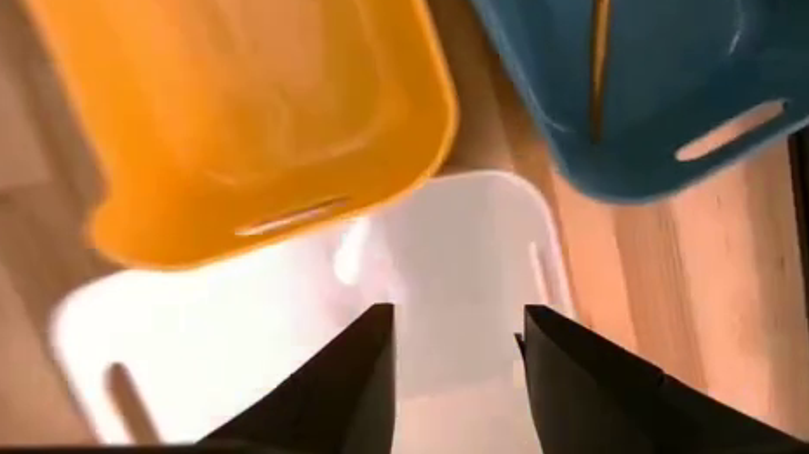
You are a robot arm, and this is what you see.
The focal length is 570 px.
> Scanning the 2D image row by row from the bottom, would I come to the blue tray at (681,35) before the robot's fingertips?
no
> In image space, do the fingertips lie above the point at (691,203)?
no
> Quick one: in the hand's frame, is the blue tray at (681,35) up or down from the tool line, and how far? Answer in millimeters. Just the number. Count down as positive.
-47
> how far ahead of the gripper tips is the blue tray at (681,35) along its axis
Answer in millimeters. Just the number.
184
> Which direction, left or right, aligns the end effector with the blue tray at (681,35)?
right
